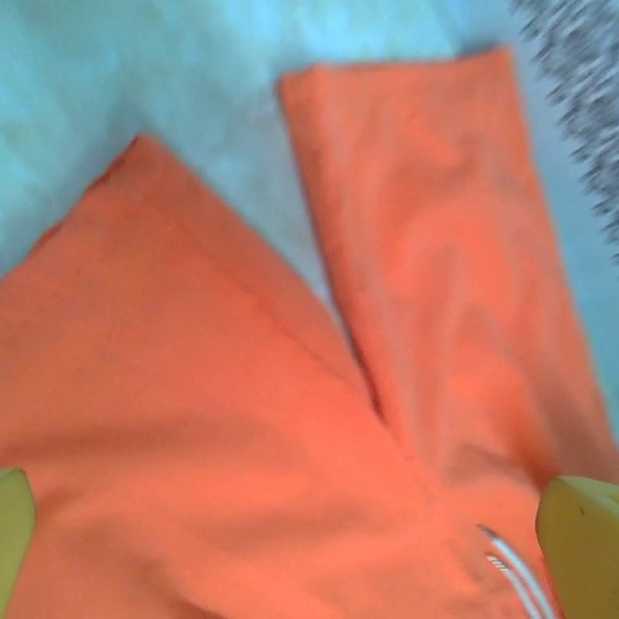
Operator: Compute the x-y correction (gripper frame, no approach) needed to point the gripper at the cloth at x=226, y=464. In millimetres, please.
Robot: left 27, down 93
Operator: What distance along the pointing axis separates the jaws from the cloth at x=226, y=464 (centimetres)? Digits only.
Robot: 11.0
